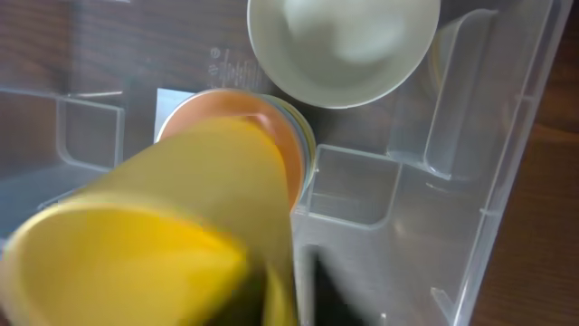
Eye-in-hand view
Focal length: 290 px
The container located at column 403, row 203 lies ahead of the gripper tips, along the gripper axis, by 15.5 cm.
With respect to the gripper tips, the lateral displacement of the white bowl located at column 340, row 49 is 4.1 cm to the right.
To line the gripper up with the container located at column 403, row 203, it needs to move 10.4 cm to the right.
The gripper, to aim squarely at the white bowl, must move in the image up.
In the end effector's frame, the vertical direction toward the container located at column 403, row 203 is down.
